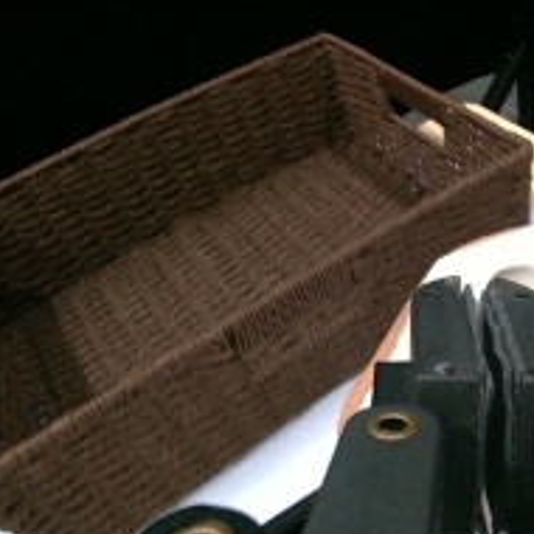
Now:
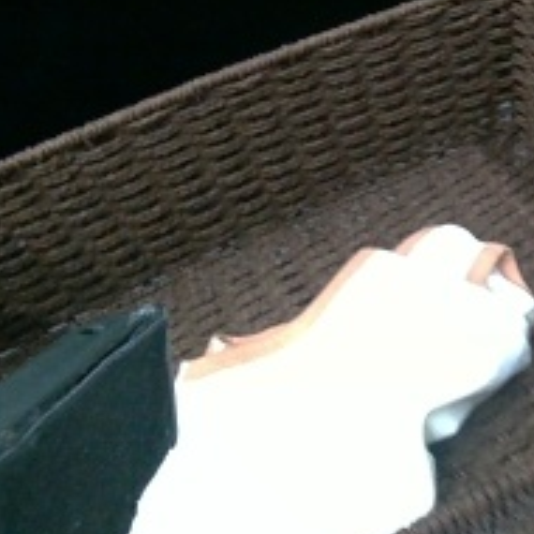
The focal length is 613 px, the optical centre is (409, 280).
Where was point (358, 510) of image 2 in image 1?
hidden
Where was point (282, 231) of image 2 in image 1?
[197, 218]
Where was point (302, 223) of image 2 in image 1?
[210, 211]
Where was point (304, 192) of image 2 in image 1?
[210, 189]
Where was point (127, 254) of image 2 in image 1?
[91, 241]
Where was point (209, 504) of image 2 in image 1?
hidden
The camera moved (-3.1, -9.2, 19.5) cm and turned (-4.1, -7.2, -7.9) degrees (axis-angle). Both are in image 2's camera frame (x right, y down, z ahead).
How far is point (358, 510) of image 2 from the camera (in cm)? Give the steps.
Same point in image 1: hidden, so can't triangulate
Depth by eye ~ 26.8 cm
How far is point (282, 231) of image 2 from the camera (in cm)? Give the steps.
Same point in image 1: (197, 218)
Lens distortion: small
With the camera's turn undone = (197, 218) rotated by (4.1, 7.2, 7.9) degrees = (291, 153)
Shift in y = 153 - 231 = -78 px
Pixels from centre = 153 - 280 = -127 px
Depth = (focal length * move down - pixels from centre * move ahead) / shift = (613 * (-9.2) - (-127) * 19.5) / (-78) = (-5639.6 - (-2476.5)) / (-78) = -3163.1 / (-78) = 40.6 cm
